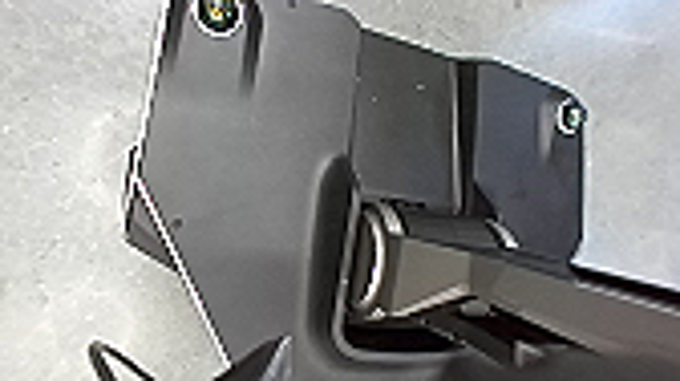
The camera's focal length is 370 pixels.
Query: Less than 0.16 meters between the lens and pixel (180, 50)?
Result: no
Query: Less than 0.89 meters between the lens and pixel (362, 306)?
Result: yes
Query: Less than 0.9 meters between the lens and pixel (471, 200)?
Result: yes
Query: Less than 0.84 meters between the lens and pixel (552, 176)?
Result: yes
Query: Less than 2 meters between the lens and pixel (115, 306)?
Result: yes
